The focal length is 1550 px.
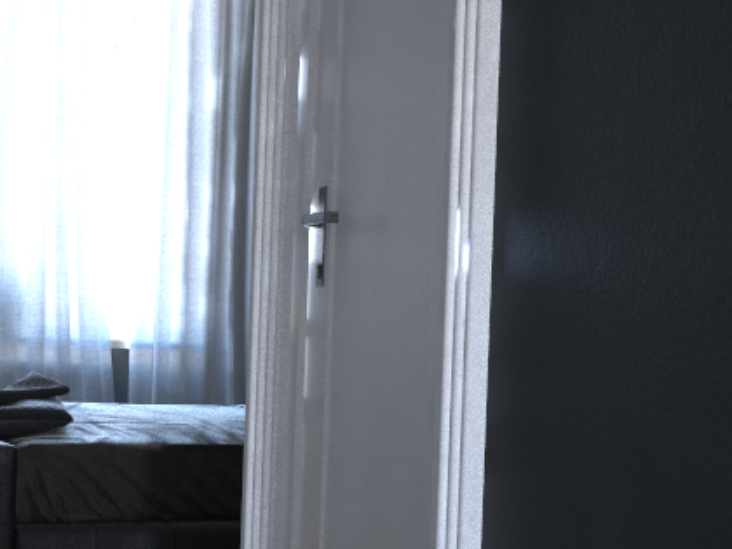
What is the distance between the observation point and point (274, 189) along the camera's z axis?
338cm

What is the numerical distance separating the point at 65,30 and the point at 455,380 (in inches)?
187

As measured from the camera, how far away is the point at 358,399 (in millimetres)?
3068

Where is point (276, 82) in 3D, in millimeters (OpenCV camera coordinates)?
(-193, -414, 3397)

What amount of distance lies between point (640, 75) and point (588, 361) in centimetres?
41

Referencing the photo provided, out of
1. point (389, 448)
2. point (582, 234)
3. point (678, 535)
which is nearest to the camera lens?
point (678, 535)

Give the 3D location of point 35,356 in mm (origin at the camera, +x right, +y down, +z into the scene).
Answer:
(-1419, 356, 6730)

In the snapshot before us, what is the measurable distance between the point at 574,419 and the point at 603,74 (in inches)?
19.7

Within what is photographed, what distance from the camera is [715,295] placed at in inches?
76.5

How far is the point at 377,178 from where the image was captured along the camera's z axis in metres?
3.04

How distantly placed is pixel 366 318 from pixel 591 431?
92cm

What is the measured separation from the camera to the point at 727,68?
1950 mm

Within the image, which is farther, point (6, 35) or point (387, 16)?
point (6, 35)

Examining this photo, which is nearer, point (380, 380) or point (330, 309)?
point (380, 380)

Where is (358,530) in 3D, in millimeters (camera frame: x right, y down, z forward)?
(-15, 506, 3032)

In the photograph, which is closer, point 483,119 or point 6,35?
point 483,119

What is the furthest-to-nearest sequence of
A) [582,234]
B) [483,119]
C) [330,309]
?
[330,309] → [483,119] → [582,234]

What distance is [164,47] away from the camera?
23.2 ft

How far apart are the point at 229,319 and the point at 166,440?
2877 millimetres

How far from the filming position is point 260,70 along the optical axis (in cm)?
341

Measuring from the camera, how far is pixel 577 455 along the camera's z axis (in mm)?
2227

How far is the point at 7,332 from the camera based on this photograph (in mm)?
6698

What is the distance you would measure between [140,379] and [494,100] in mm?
4674
